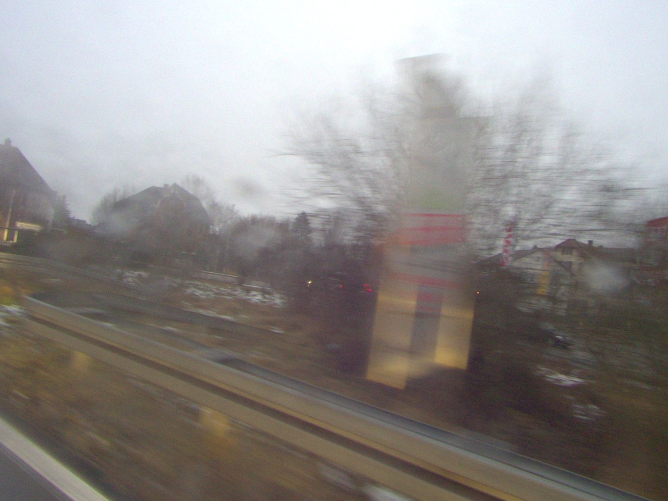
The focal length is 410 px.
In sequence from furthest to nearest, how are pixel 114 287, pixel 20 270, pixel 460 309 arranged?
pixel 114 287 → pixel 20 270 → pixel 460 309

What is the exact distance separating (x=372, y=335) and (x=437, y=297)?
13.4 feet

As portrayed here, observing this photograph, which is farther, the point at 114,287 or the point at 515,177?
the point at 114,287

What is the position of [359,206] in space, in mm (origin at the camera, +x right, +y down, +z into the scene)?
(439, -729, 7116)

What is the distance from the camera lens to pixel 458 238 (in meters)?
3.62

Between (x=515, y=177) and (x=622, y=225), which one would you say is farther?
(x=515, y=177)

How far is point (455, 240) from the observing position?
3589 millimetres

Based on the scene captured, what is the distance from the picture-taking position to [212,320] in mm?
10180

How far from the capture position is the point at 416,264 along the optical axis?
2809 millimetres

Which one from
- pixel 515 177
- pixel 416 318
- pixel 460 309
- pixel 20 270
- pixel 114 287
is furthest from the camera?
pixel 114 287

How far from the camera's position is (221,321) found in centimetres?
1020

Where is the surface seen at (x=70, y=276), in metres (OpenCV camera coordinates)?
(-6.17, 0.59, 9.90)

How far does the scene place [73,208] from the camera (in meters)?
28.4

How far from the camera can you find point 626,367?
9.55 feet

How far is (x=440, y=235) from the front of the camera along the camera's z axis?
3.35 meters

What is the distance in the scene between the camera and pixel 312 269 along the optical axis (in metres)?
7.00

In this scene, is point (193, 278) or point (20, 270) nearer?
point (20, 270)

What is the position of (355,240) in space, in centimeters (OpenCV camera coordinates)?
(36, -17, 699)

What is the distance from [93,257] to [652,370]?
15985mm

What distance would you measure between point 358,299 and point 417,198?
168 inches

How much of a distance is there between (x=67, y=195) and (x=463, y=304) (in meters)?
31.2

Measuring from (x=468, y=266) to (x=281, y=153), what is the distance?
4.83 m

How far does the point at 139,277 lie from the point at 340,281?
56.3 feet
